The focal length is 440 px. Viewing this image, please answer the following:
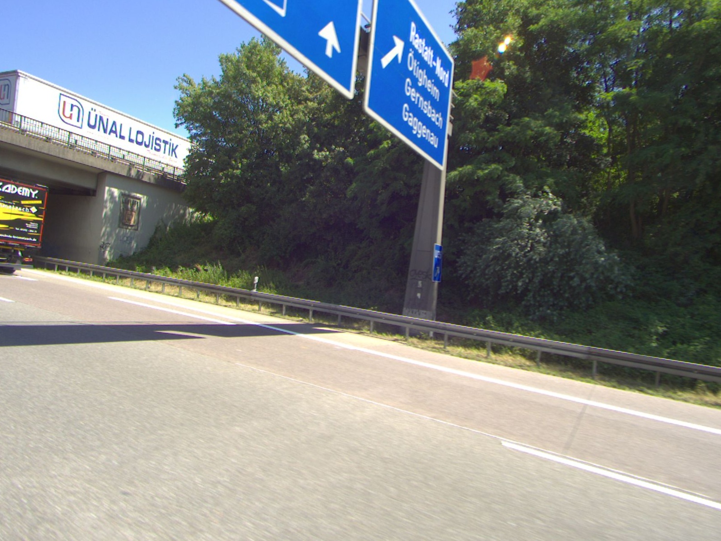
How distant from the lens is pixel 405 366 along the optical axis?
937 cm

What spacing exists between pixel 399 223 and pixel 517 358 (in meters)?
10.3

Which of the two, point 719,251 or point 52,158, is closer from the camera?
point 719,251

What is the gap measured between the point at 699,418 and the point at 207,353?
8.80m

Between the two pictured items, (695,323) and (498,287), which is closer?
(695,323)

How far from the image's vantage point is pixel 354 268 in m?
21.5

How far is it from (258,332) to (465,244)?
38.0 feet

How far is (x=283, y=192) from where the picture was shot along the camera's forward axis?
26.1 m

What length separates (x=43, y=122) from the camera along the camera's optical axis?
26504 mm

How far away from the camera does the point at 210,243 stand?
1045 inches

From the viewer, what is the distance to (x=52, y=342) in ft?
22.8

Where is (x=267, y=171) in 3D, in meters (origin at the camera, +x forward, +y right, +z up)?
(26.44, -5.50, 5.60)

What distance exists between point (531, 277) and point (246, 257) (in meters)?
16.1

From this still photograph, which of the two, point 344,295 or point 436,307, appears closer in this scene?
point 436,307

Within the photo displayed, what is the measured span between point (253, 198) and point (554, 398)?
22.7 meters

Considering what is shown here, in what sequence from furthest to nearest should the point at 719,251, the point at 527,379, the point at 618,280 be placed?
the point at 719,251 > the point at 618,280 > the point at 527,379

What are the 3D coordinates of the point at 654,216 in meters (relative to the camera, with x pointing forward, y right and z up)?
(19.69, 12.77, 2.26)

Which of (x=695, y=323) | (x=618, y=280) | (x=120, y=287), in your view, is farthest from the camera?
(x=120, y=287)

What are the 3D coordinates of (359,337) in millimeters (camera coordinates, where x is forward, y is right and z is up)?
(13776, -29, -1997)

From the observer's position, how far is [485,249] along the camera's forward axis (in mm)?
16671

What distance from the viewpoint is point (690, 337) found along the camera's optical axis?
508 inches

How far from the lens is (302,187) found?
23975mm

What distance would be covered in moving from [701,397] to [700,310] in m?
4.67
